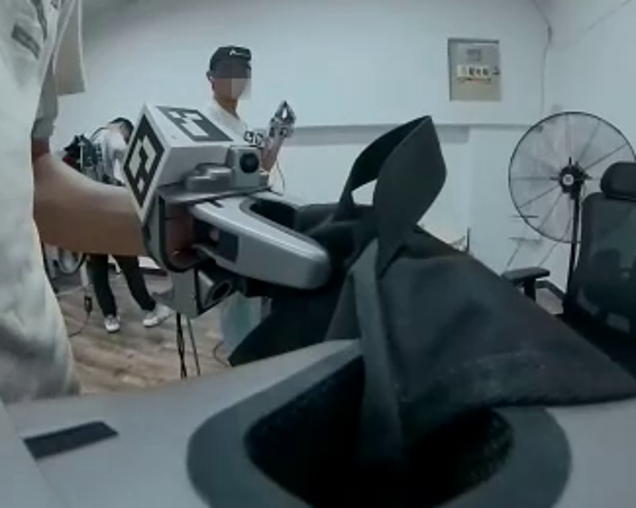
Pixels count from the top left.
Query: What's the distance to the spot at x=585, y=261 from the camera position? Answer in a sentence.
Result: Its depth is about 0.96 meters.
Query: Find the distance between the spot at x=576, y=203 and the camera. Tell me briefly.
Result: 1.26 meters, roughly.
Query: How far off is the spot at x=281, y=24 from the spot at x=501, y=77? Answer in a sentence.
Result: They're about 1.98 meters apart.
Query: distance camera the spot at x=317, y=59
Tell me briefly.
Result: Approximately 2.17 meters.
Query: What's the camera's distance to the spot at x=407, y=51? Tell me briefly.
Result: 1.97 meters.
Query: How far are the spot at x=317, y=59 and the spot at x=566, y=24 from each other? Tell me briefly.
Result: roughly 2.07 meters
